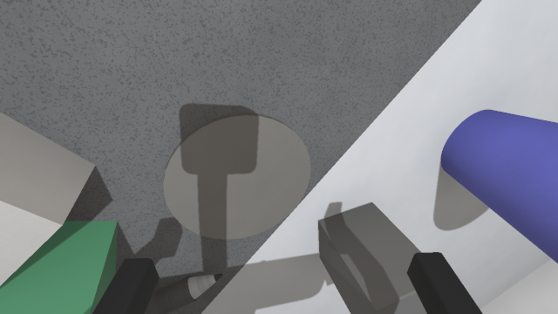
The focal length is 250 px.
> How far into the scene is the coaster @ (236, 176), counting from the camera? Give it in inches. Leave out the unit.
6.2
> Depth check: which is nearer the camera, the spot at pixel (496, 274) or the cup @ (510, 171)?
cup @ (510, 171)
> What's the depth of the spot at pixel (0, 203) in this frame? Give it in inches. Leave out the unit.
3.3
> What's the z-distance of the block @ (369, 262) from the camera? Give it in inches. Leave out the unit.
6.7
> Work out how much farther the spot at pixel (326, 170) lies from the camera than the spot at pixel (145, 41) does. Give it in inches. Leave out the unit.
2.8
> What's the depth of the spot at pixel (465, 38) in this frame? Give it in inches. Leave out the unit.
6.6
